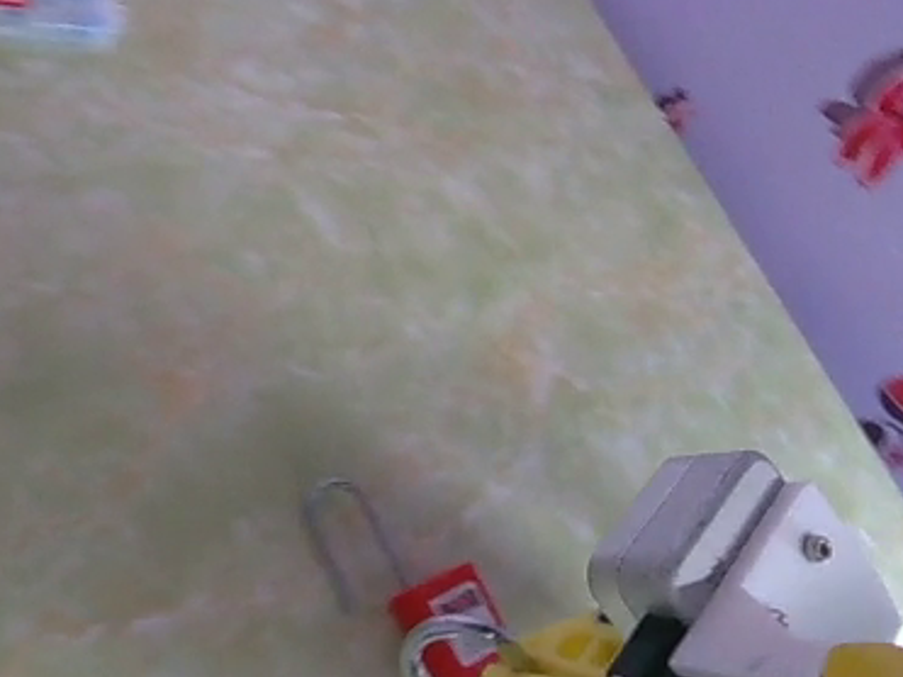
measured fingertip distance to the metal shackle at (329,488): 341 millimeters
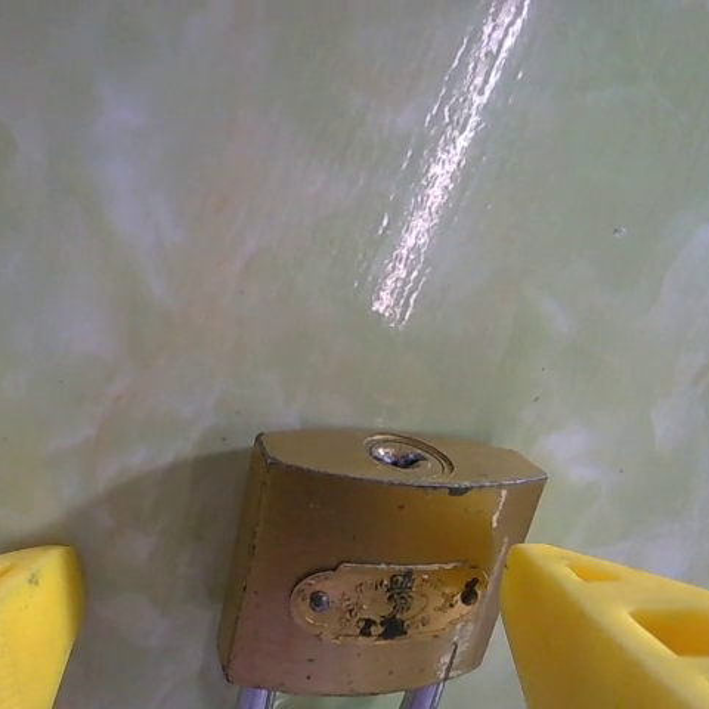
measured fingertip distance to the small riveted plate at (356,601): 15 millimeters
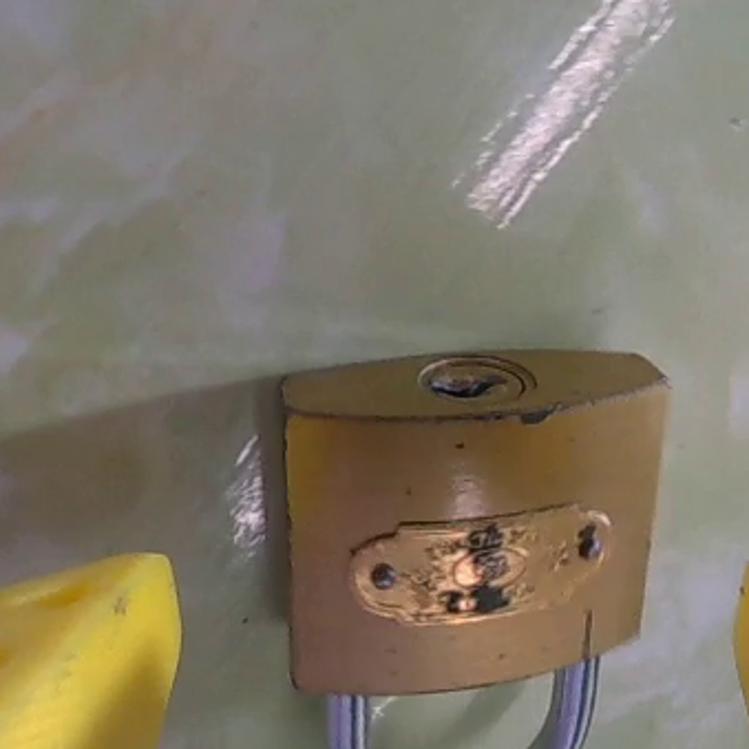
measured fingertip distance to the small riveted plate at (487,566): 9 millimeters
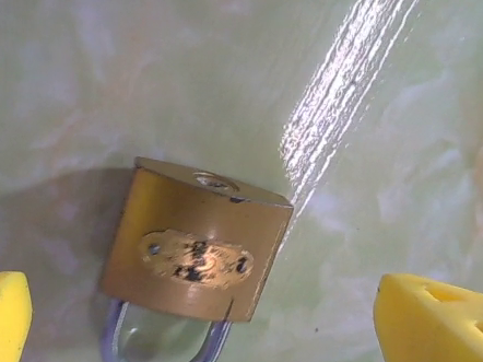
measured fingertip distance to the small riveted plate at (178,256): 24 millimeters
